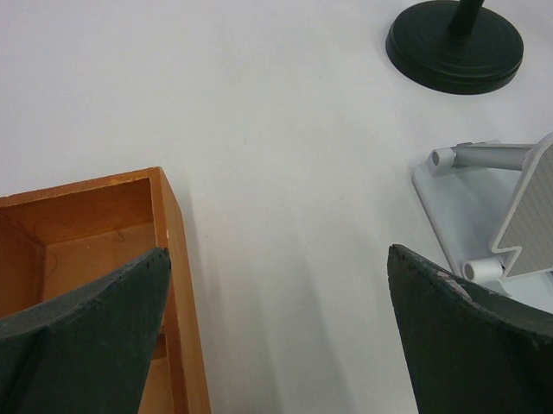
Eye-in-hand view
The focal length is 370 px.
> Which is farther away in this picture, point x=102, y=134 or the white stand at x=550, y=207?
point x=102, y=134
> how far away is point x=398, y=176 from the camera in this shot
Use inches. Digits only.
10.0
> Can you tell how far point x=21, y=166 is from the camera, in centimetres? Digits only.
26.8
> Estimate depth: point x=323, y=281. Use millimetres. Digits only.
215
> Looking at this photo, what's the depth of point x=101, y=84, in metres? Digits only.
0.313
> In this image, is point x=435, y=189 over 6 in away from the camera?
Yes.
